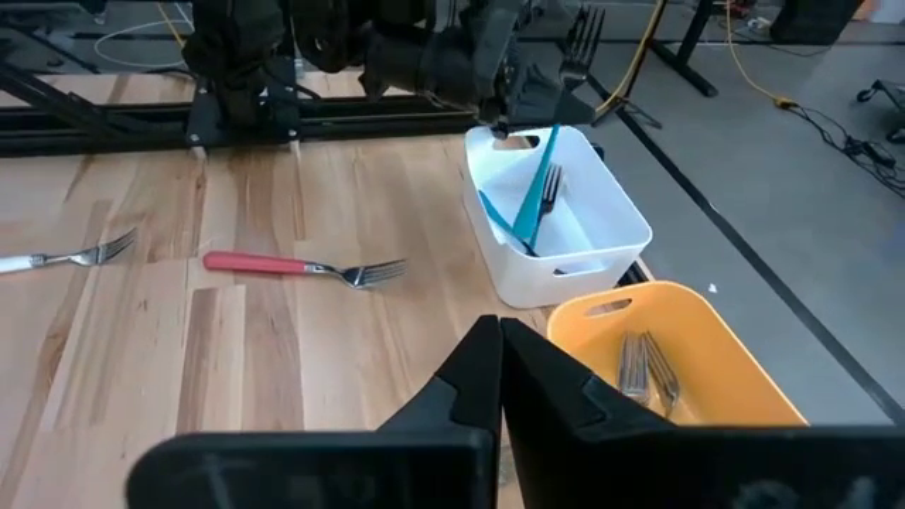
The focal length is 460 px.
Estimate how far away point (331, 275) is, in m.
0.440
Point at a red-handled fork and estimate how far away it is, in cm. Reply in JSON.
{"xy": [362, 276], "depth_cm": 44.0}
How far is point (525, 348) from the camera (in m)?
0.085
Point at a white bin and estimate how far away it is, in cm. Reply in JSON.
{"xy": [596, 233], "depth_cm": 48.7}
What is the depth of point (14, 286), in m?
0.388
